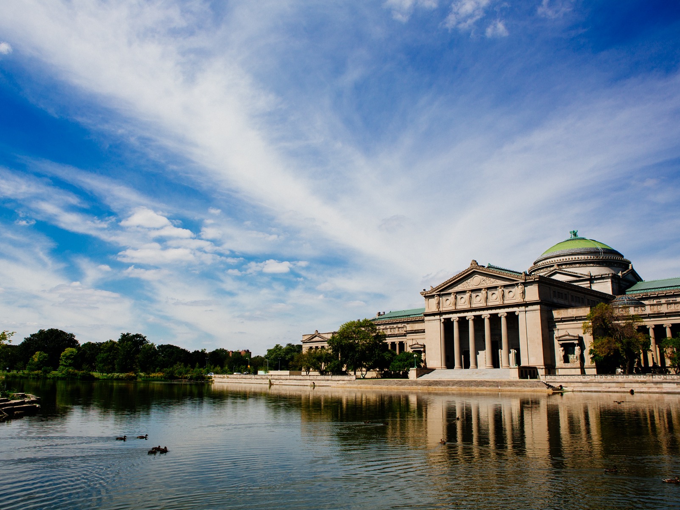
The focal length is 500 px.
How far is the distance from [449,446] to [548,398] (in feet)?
97.5

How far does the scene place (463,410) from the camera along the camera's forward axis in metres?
34.8

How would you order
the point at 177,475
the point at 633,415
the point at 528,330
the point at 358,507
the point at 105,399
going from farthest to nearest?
1. the point at 528,330
2. the point at 105,399
3. the point at 633,415
4. the point at 177,475
5. the point at 358,507

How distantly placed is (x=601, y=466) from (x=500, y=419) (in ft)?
43.5

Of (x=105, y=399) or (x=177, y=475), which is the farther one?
(x=105, y=399)

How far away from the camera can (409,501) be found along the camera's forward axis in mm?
12522

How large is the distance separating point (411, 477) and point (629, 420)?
739 inches

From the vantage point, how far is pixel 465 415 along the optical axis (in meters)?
31.4

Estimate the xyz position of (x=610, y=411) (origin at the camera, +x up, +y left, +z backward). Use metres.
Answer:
(-10.07, -17.34, -32.38)

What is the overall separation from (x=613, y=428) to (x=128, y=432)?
24.2m

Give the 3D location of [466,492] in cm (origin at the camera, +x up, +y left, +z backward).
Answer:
(-632, -337, -1330)

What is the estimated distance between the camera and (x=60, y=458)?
18.2 m

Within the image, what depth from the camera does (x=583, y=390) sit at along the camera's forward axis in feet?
172

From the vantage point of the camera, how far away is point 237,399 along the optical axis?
51.7 m

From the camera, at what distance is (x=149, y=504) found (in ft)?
40.2

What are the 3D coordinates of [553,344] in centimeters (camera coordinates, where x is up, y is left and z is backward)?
(-1397, -3326, -7836)

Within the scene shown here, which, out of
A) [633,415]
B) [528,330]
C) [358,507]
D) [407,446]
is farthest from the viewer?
[528,330]

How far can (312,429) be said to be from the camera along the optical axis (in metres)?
26.6

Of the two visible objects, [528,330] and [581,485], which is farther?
[528,330]

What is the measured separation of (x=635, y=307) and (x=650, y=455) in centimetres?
6502

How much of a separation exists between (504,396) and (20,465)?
43.4 meters

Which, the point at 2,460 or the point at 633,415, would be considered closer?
the point at 2,460

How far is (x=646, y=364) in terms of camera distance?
70976mm
